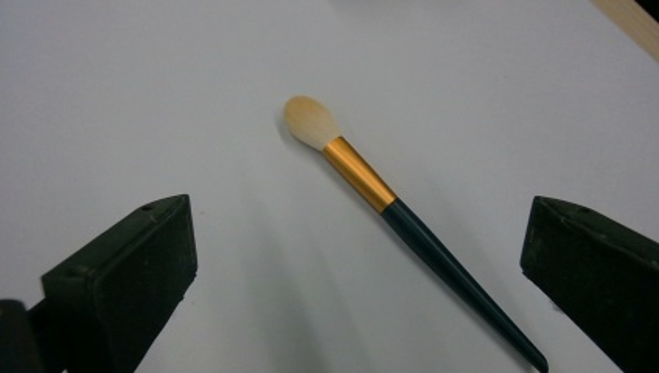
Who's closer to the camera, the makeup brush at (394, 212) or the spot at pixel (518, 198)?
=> the makeup brush at (394, 212)
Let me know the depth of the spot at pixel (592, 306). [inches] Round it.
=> 3 in
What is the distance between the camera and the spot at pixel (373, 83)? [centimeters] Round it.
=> 22 cm
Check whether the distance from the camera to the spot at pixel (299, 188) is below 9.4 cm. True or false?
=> false
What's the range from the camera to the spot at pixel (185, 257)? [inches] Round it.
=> 3 in
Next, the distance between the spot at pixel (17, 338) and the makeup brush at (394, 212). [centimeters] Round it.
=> 15 cm
